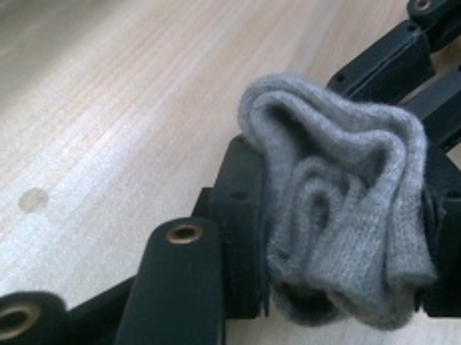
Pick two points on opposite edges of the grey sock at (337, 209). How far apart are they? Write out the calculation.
Real span ≈ 4.5 cm
Edges: (330, 93), (344, 311)
Apparent span = √((344 - 330)² + (311 - 93)²) = 218 px
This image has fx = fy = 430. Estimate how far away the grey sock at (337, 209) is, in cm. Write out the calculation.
Distance from the camera = focal length · real span / apparent span = 430 · 4.5 / 218 = 8.9 cm
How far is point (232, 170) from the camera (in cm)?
8.8
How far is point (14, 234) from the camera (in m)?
0.101
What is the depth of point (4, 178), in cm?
10.6
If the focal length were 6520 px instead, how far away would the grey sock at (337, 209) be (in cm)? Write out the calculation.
Distance from the camera = focal length · real span / apparent span = 6520 · 4.5 / 218 = 134.6 cm
